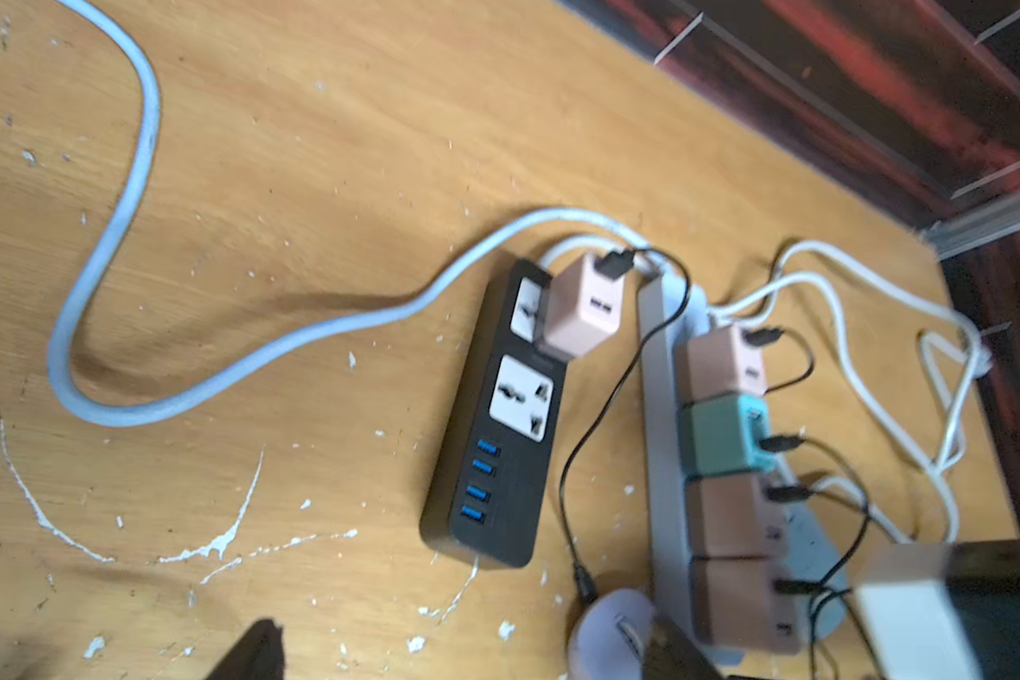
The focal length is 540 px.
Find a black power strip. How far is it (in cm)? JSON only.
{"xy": [482, 507], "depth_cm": 25.3}
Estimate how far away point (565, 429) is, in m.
0.329
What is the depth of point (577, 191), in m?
0.405
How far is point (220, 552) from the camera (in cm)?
22.5
